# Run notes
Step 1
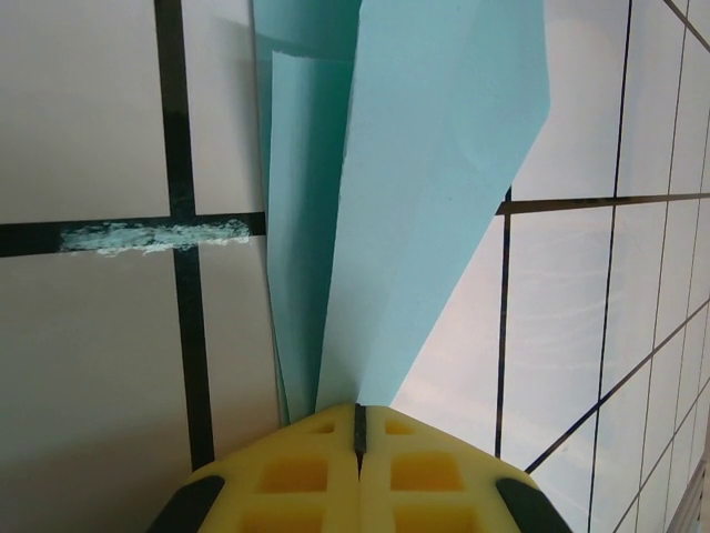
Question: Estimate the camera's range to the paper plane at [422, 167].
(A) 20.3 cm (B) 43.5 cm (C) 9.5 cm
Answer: C

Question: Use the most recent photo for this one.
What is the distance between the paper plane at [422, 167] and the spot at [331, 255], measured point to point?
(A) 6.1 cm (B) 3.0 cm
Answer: B

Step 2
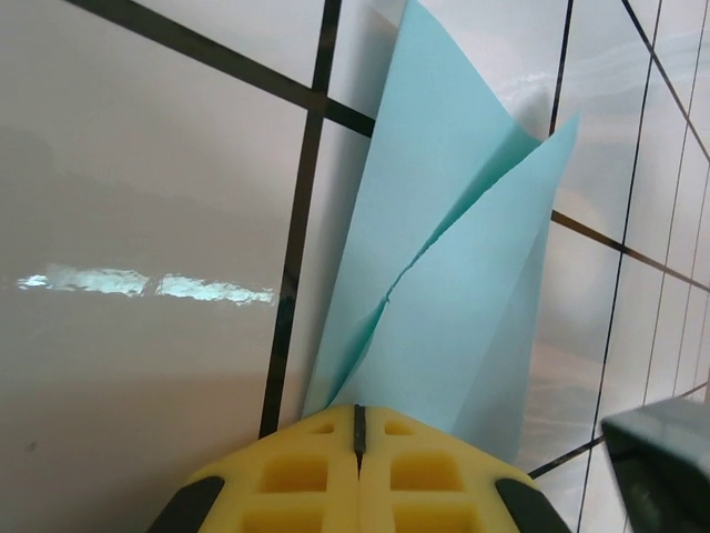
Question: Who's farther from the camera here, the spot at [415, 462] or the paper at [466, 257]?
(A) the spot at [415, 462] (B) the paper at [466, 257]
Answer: B

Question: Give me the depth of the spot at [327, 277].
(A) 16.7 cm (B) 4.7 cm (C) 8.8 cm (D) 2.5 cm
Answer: C

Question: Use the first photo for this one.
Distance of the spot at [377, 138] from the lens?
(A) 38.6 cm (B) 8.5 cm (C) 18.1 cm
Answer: B

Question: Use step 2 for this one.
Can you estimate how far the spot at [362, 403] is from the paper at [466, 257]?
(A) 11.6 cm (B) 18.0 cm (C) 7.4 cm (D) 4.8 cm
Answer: D

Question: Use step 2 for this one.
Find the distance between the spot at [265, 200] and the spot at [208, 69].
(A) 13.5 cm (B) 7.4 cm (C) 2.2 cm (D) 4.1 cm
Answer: C

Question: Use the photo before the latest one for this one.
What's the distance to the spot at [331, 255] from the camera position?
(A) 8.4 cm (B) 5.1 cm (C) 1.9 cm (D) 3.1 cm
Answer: A

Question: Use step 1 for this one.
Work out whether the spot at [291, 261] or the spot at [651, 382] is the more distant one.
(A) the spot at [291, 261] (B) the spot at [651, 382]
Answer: B

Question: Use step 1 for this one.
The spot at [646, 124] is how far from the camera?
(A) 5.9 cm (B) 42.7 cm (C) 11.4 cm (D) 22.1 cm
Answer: D

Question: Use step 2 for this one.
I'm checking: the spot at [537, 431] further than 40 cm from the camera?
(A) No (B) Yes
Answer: A

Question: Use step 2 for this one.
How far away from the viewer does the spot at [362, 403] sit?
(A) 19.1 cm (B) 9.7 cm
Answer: B

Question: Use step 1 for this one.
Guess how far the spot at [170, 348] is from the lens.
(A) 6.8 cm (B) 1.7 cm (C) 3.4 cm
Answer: A

